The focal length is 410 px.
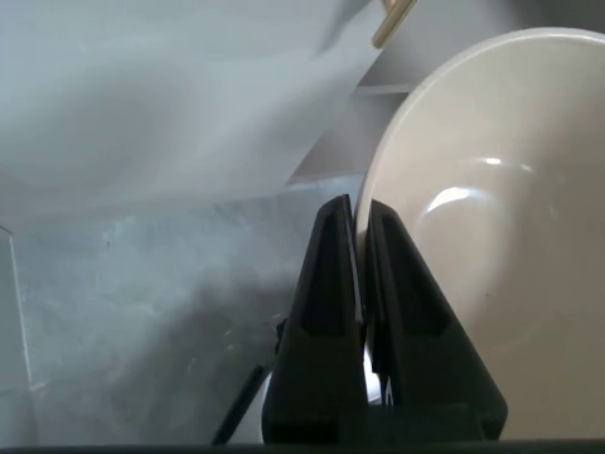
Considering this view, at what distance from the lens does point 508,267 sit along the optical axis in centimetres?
15.7

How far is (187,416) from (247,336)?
164mm

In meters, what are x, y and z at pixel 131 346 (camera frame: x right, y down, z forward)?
(-0.282, 0.197, 0.686)

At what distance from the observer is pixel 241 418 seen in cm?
52.4

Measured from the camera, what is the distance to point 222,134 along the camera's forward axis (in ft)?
1.450

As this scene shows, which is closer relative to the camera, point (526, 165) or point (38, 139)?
point (526, 165)

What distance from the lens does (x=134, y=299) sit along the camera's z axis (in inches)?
27.55

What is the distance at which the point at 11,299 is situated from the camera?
63.0 cm

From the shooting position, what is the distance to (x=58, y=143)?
0.371 metres

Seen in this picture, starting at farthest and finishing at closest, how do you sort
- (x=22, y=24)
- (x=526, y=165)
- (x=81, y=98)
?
(x=81, y=98), (x=22, y=24), (x=526, y=165)

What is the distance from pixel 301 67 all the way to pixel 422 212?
0.241 metres

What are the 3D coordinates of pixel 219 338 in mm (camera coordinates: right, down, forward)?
(-147, 198, 733)

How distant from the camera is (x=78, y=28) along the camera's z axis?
0.805 ft

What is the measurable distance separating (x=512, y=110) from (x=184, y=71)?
25.0cm

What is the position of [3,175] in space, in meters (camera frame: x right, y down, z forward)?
(-0.287, -0.049, 0.405)

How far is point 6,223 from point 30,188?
123 mm

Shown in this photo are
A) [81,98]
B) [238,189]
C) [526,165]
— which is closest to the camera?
[526,165]

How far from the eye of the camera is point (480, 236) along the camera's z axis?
159 millimetres

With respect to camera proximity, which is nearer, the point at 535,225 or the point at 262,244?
the point at 535,225

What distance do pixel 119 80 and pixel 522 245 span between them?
28.8 cm

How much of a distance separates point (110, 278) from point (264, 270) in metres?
0.261

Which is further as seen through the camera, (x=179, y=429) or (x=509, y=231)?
(x=179, y=429)

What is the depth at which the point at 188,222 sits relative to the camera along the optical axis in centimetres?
75.3
